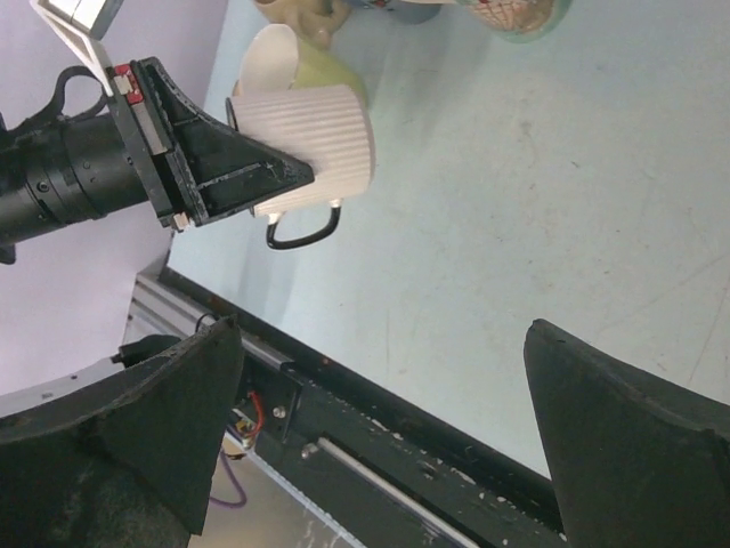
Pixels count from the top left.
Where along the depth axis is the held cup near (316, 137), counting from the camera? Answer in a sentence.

I'd say 13.5 inches.

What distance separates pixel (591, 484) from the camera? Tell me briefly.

Approximately 3.9 inches.

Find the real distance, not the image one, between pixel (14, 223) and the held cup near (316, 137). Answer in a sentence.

That's roughly 7.3 inches.

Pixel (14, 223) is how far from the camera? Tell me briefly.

Maybe 11.1 inches.

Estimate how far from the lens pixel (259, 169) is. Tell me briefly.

12.9 inches, roughly.

